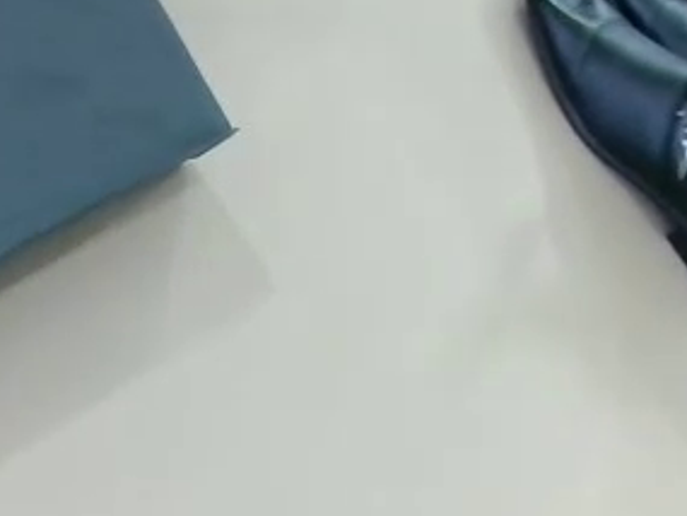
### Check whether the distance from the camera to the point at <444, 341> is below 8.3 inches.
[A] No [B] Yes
[A]

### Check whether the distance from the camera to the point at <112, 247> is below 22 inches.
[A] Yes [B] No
[A]

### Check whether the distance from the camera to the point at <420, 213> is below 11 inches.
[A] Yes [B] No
[B]

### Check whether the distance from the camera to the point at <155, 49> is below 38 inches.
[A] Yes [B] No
[A]

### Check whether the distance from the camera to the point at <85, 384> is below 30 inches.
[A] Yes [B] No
[A]

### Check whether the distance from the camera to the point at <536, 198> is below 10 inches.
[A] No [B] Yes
[A]

